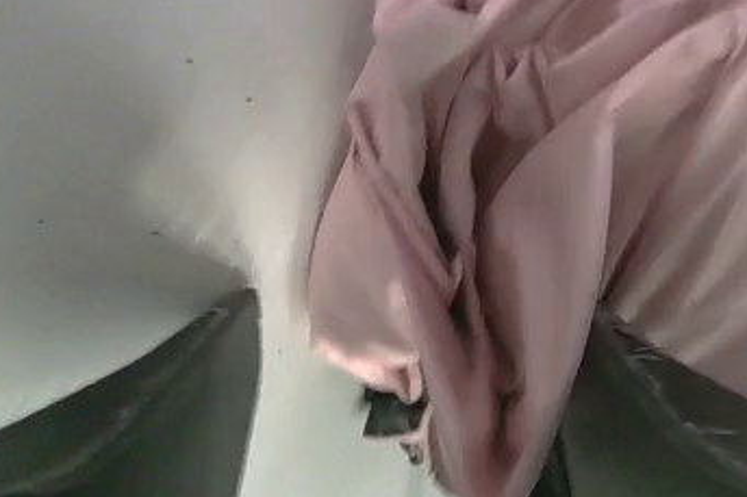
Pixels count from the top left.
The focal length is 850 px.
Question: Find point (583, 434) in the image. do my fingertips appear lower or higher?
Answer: higher

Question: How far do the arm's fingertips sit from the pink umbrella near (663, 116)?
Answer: ~0.055 m

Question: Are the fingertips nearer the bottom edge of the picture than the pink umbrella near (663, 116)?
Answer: yes

